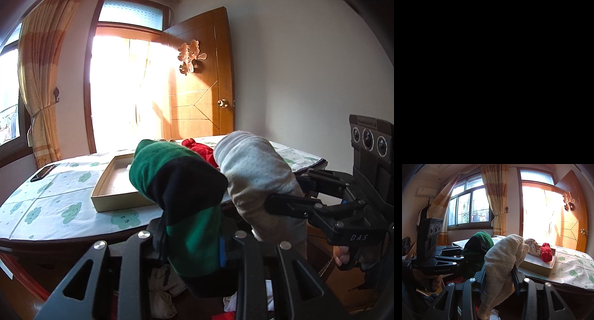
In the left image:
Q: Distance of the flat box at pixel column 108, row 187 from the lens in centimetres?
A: 29.6 centimetres
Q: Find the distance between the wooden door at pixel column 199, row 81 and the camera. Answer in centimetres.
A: 108.4 centimetres
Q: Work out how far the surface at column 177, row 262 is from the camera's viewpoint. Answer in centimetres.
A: 8.0 centimetres
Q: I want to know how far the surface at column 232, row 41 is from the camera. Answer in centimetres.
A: 85.4 centimetres
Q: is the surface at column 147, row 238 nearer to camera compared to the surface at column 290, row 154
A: yes
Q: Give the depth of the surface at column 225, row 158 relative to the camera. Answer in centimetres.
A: 14.5 centimetres
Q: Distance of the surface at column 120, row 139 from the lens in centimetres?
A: 269.2 centimetres
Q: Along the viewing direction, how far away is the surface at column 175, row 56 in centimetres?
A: 112.1 centimetres
